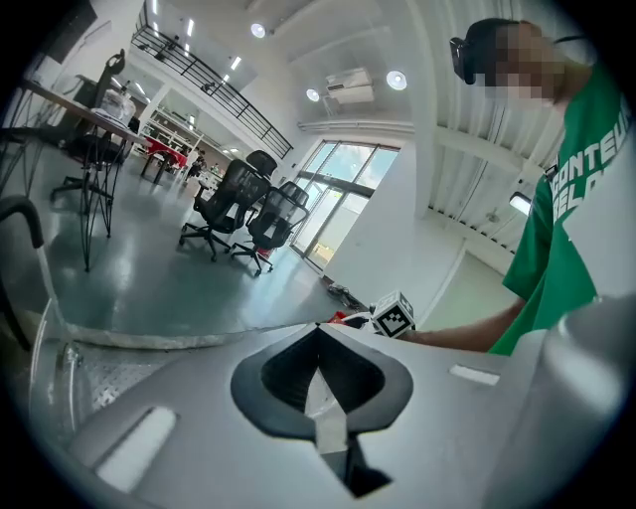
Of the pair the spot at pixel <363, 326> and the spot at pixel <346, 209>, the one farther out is the spot at pixel <346, 209>.
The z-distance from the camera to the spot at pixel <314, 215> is 4.83 m.
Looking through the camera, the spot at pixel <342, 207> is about 4.30 m away.
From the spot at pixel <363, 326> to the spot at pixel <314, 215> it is 4.70 m.
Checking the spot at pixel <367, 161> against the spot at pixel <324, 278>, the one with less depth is the spot at pixel <324, 278>.
